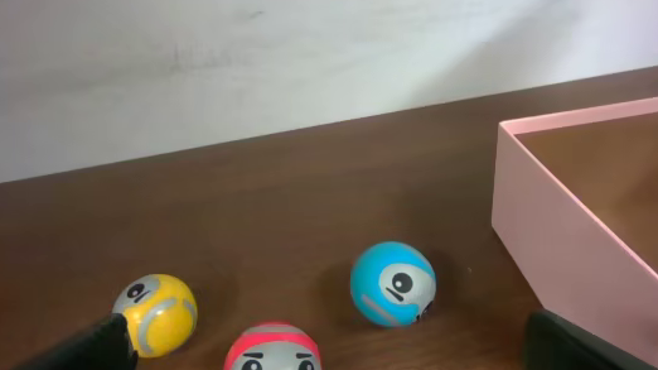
If a robot asked for the item further right, in the camera's view, chose wrongly, which did it take, the blue ball at (393,278) or the yellow ball at (155,302)?
=> The yellow ball.
Looking at a transparency of this image from its reverse side, is the yellow ball at (155,302) to the right or left?
=> Right.
If arms enter from the left and right edges of the photo and the nearer arm always does the grasp, should the left arm take the box at (614,192)?
=> No.
